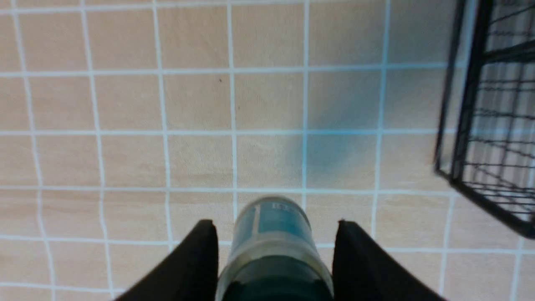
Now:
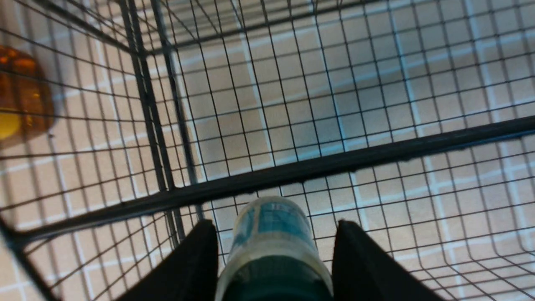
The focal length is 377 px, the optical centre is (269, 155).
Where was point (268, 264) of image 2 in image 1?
on the gripper
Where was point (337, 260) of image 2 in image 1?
on the gripper
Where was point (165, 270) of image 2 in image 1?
on the gripper
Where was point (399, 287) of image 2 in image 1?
on the gripper
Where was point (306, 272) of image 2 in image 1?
on the gripper
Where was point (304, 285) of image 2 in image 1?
on the gripper
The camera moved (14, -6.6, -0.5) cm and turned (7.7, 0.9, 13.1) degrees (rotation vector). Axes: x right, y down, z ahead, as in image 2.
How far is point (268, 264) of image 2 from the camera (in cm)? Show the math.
In image 1: it moves with the camera, so can't triangulate
Depth ≈ 9.4 cm
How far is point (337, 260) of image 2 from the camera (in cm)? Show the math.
In image 1: it moves with the camera, so can't triangulate
Depth ≈ 11.2 cm
